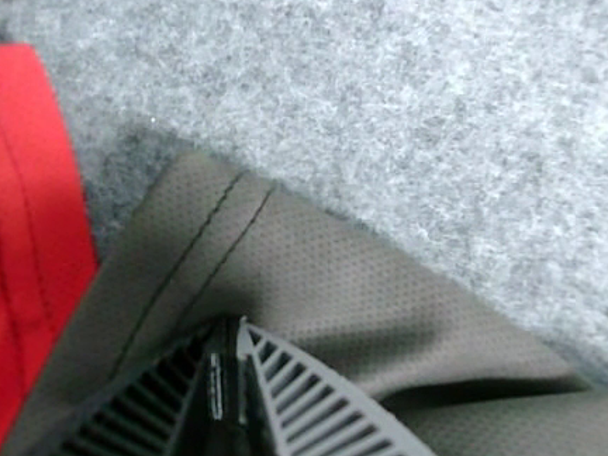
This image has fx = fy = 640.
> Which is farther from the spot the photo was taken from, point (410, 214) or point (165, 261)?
point (410, 214)
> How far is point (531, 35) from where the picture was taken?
16.0 centimetres
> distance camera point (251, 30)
14.8 centimetres
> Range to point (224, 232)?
13.6 centimetres
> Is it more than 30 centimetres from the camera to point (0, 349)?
nope
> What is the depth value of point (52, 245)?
13.5 centimetres
